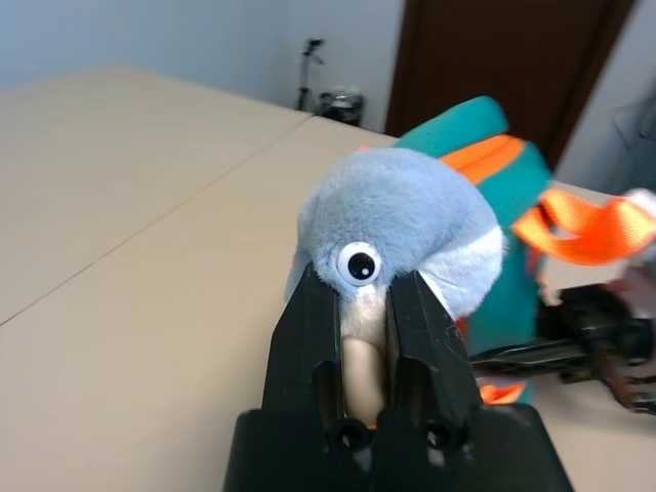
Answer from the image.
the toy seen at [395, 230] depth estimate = 11 cm
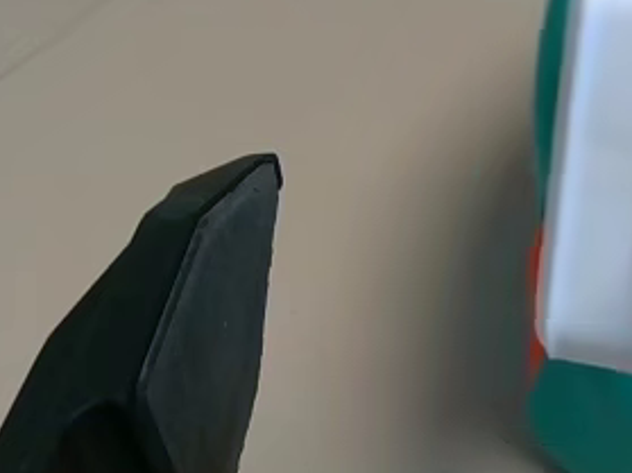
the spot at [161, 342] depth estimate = 9 cm
